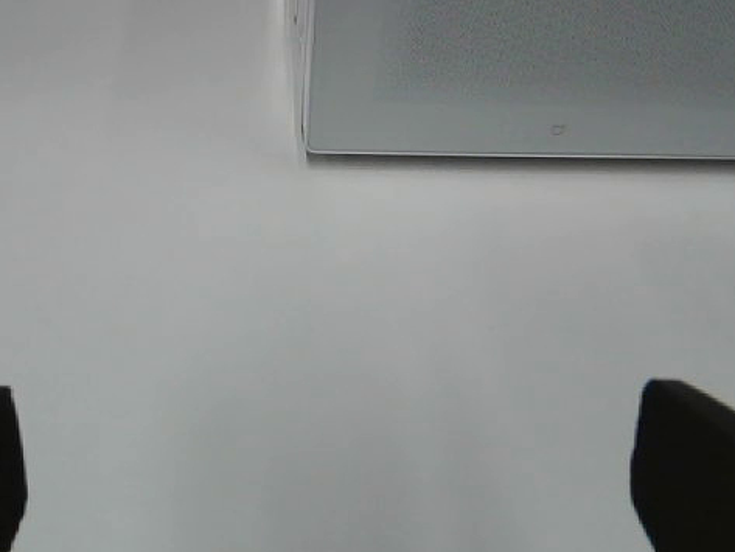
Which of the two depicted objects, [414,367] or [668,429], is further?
[414,367]

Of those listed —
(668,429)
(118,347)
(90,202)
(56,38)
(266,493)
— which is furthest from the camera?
(56,38)

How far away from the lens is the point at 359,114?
49.1cm

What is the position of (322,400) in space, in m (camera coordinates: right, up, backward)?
(-0.024, -0.066, -0.409)

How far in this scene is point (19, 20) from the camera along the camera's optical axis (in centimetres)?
61.2

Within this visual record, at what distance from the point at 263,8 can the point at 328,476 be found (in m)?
0.431

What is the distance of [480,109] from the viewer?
500 millimetres

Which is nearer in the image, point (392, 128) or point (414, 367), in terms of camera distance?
point (414, 367)

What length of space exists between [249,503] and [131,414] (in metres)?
0.079

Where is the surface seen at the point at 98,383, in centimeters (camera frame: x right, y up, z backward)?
(-14.2, -5.7, -40.4)

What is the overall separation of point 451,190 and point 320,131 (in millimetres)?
98

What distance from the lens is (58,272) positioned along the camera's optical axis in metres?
0.450

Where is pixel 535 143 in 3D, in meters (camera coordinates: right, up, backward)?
(0.115, 0.091, -0.528)

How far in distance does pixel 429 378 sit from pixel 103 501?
176 mm

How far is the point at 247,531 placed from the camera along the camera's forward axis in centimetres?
36.1

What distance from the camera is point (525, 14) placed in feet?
1.464

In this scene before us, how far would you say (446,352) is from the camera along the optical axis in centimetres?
43.5

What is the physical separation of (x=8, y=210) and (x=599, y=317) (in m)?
0.370

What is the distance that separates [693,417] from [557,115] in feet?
1.404

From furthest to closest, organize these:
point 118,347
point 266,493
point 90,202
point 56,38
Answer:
point 56,38 > point 90,202 > point 118,347 > point 266,493

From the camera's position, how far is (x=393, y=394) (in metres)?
0.415

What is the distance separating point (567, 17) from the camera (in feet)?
1.478

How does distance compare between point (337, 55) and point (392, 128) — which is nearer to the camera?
point (337, 55)
